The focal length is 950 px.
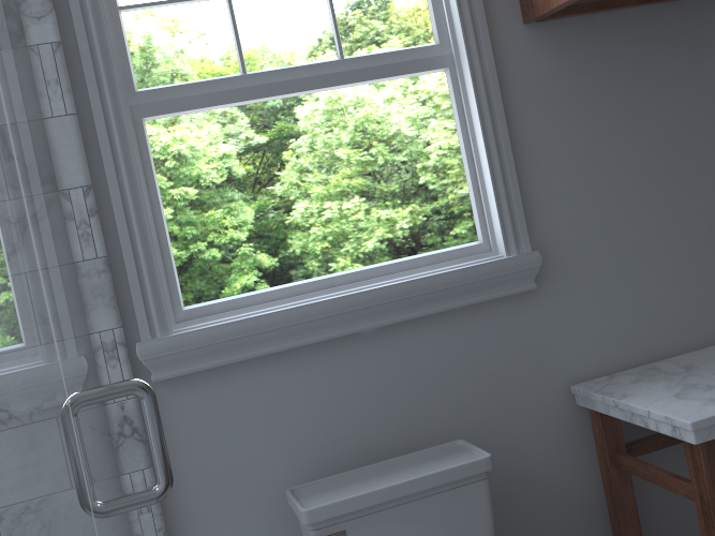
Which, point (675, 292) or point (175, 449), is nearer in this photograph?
point (175, 449)

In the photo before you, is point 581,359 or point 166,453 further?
point 581,359

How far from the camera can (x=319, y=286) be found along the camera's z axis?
2352mm

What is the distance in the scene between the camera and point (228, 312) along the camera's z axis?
7.49ft

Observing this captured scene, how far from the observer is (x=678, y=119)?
8.36 feet

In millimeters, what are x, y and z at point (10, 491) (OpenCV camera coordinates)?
(-478, 307, 1344)

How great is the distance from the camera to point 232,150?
48.2 feet

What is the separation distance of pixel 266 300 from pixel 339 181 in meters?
12.4

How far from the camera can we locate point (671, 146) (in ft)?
8.35

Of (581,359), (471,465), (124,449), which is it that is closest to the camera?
(124,449)

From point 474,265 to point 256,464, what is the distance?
713mm

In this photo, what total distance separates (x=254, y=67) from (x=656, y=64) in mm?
12877

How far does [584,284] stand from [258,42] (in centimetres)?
1316

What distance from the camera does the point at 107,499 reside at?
1.17 m

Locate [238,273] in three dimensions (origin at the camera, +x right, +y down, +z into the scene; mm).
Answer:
(-1794, 85, 14459)

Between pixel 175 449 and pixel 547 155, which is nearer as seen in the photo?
pixel 175 449

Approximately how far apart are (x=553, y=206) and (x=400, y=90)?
41.5 feet

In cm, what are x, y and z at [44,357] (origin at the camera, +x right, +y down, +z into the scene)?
(-39, 11, 121)

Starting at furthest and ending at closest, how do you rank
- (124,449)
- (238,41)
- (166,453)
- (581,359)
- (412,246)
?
(412,246)
(581,359)
(238,41)
(124,449)
(166,453)

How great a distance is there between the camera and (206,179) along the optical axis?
14.6 meters

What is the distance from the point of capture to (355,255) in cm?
1458

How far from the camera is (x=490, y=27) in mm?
2407

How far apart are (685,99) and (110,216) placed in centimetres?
154
